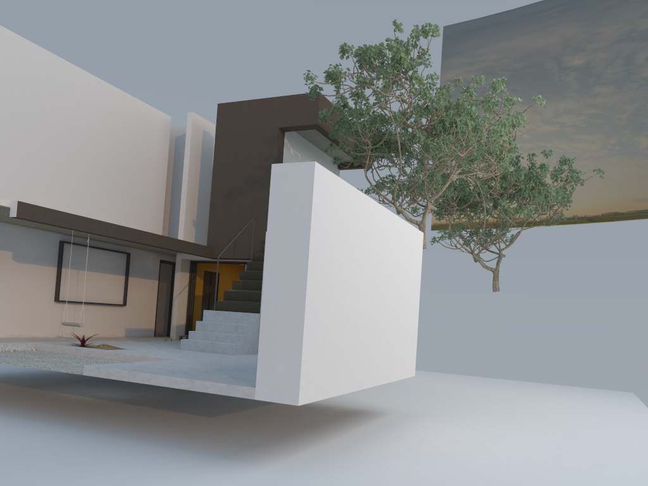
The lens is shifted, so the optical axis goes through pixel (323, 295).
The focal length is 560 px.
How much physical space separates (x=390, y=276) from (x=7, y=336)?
7.73 meters

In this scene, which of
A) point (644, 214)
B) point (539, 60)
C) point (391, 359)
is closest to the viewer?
point (391, 359)

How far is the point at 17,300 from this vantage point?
10.9 meters

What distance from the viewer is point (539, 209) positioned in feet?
49.1

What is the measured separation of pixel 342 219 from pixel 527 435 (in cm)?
442

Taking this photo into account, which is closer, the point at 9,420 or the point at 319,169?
the point at 319,169

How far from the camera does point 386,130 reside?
1151 cm

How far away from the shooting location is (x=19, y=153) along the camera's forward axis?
10841mm

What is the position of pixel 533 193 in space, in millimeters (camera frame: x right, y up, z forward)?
(6203, 3031, 16521)

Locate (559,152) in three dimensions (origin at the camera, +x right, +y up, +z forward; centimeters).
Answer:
(880, 537, 2091)

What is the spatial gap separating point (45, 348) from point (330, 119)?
7074 millimetres

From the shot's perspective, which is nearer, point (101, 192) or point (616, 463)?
point (616, 463)

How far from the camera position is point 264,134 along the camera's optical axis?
42.5 ft

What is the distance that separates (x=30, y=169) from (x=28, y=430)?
6702mm

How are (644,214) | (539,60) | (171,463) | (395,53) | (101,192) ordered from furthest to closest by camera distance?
(539,60) > (644,214) > (101,192) > (395,53) > (171,463)

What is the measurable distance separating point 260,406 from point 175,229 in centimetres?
786

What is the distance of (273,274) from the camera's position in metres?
5.52

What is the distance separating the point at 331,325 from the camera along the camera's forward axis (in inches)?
235

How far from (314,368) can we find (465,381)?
10591 millimetres

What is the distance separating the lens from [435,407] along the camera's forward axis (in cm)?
1012

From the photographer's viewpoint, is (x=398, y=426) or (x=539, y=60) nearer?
(x=398, y=426)

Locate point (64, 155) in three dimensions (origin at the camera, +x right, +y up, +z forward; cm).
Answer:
(-546, 295, 1178)

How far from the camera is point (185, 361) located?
309 inches
